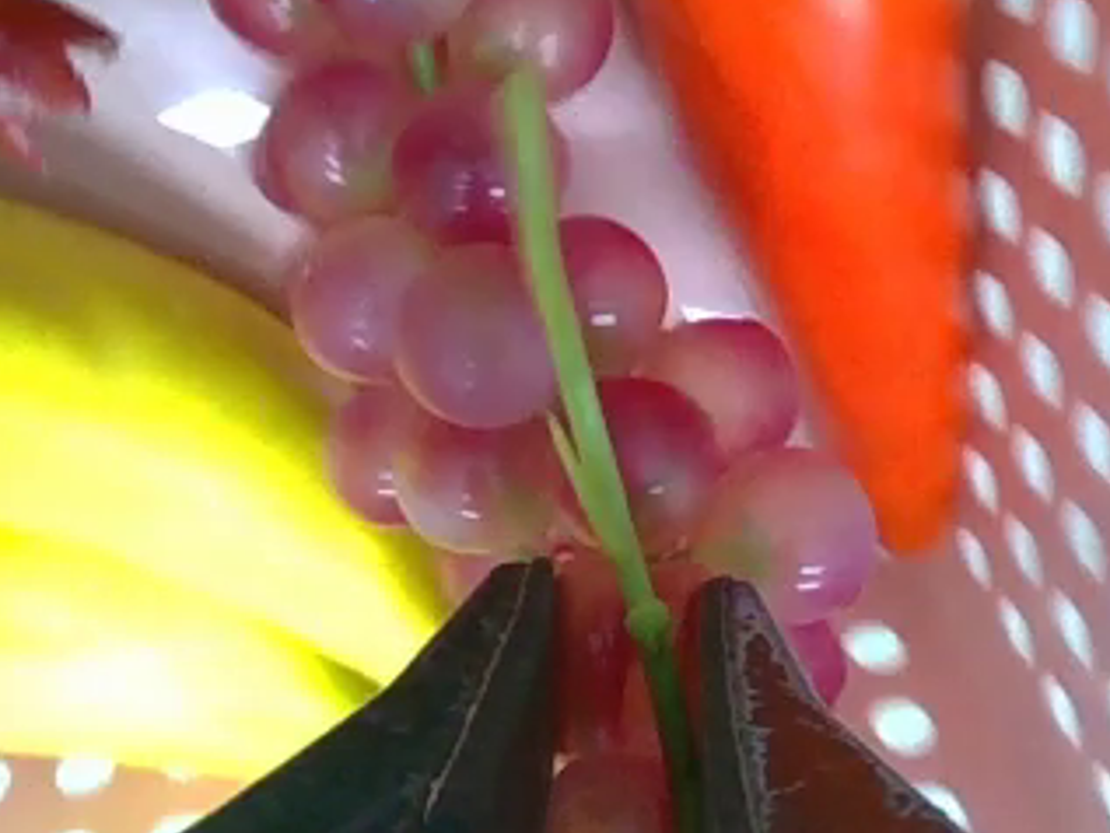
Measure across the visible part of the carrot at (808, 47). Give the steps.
Physical size ≈ 3.3 cm
Edges: (659, 58), (956, 37)
Apparent size = √((956 - 659)² + (58 - 37)²) = 298 px
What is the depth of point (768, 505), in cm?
14.5
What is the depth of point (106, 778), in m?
0.21
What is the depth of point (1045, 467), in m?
0.19
